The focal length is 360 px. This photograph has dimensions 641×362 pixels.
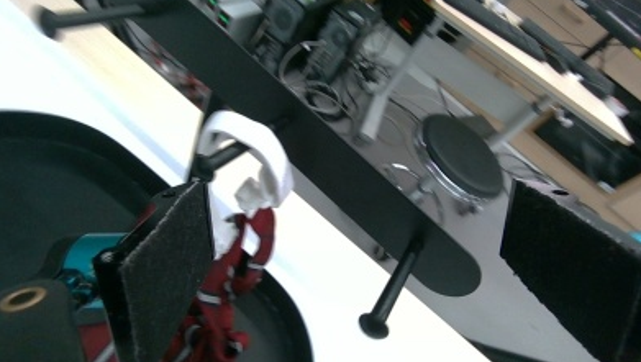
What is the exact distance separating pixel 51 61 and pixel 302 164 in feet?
1.04

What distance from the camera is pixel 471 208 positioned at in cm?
174.1

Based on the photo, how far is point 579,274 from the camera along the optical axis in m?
0.07

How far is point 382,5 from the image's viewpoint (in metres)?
2.53

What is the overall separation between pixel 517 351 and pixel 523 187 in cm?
154.3

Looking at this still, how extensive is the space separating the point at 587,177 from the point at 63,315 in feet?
9.00

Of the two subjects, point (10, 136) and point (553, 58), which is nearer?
point (10, 136)

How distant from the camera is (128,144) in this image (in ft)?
1.00

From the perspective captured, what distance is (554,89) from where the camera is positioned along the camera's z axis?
1.11 m

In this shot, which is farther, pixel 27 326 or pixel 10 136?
pixel 10 136

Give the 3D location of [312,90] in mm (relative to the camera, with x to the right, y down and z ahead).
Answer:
(-39, -420, 1666)

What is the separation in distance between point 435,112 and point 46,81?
2.13 meters

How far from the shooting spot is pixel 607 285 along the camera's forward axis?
67 mm

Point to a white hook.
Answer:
[246,156]

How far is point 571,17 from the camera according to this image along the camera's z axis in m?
1.84

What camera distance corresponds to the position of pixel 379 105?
1778 mm

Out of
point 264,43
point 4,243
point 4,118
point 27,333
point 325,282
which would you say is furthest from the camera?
point 264,43

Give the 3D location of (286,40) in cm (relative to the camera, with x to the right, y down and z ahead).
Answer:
(-13.8, -56.4, 142.8)
